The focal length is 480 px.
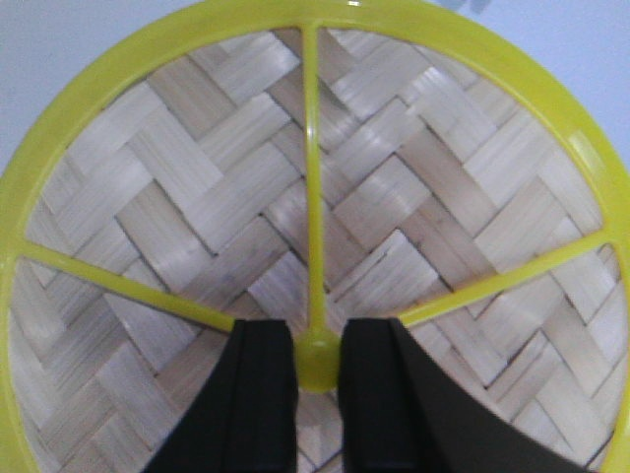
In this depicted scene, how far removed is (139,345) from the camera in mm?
141

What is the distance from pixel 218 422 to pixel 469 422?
4.0cm

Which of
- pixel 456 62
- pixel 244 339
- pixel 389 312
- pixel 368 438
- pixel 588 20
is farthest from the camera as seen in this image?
pixel 588 20

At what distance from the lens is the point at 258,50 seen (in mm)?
157

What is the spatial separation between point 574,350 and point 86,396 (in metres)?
0.15

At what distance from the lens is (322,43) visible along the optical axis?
156mm

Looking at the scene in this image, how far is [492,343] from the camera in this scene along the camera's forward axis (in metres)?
0.15

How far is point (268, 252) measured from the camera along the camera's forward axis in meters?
0.14

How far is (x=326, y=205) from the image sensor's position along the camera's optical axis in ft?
0.48

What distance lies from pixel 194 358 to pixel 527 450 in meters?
0.09

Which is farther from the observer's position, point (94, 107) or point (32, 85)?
point (32, 85)

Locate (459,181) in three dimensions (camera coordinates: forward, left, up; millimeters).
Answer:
(152, -46, 14)

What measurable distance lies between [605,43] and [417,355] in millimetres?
366

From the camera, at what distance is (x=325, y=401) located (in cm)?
13.3

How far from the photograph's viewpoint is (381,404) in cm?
8.8

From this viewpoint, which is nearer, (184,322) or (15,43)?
(184,322)

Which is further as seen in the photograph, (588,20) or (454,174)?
(588,20)

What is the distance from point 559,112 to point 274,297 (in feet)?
0.37

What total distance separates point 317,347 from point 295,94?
0.258 ft

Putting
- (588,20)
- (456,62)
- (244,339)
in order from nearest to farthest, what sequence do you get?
1. (244,339)
2. (456,62)
3. (588,20)

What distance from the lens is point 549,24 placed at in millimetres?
367

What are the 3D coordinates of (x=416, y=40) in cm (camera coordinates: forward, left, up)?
(16.3, -3.5, 6.1)

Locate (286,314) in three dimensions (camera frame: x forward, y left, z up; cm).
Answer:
(13.8, 0.7, -2.5)
